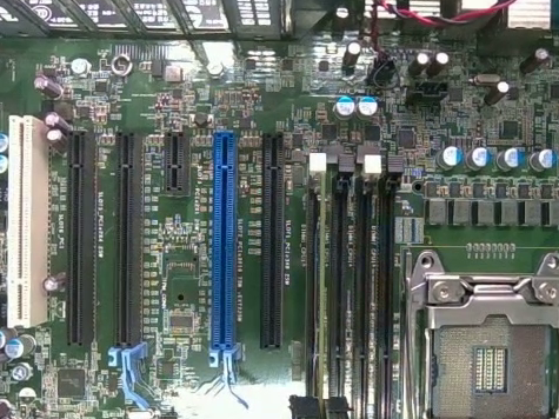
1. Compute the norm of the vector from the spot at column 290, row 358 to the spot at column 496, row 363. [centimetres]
Approximately 9.0 cm
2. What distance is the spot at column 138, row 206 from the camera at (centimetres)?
Approximately 20.4 cm
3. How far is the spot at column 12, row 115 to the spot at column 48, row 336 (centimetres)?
Approximately 9.4 cm
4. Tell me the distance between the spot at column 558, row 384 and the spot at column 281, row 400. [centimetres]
Approximately 12.2 cm
